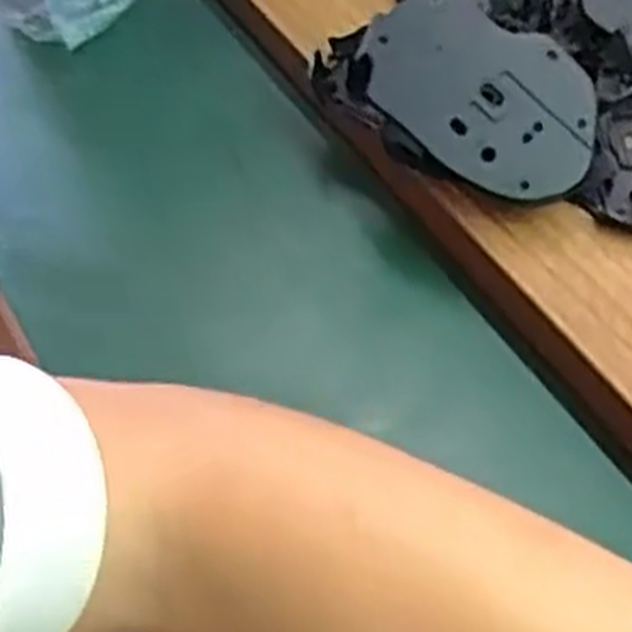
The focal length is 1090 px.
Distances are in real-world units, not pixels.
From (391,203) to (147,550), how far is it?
24.3 cm

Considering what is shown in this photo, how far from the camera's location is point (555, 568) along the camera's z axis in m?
0.282

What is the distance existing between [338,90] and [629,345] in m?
0.185

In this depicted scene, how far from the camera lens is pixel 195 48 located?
570 mm

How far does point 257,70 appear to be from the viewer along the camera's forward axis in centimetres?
55.3

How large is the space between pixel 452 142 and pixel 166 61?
0.185 meters

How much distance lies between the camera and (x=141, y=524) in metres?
0.294

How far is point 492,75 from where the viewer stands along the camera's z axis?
45.9 centimetres

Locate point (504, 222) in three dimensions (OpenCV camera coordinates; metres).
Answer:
(0.080, -0.040, 0.458)

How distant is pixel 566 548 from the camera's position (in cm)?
29.0

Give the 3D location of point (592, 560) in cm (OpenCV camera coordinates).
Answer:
(7.4, 6.5, 28.8)

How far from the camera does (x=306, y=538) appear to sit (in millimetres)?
286

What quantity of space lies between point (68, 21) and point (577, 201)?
0.289 m

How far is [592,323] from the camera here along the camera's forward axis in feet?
1.413

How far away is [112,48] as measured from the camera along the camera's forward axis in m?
0.577

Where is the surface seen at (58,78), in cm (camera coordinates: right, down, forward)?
(-13.1, -12.2, 57.4)
